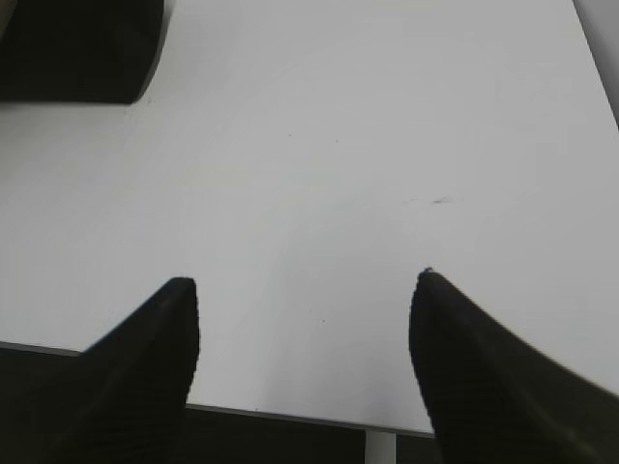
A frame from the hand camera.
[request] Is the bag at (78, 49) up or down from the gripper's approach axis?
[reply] up
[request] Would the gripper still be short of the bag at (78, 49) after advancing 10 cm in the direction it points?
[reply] Yep
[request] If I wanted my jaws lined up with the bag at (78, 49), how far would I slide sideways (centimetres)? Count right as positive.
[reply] -18.2
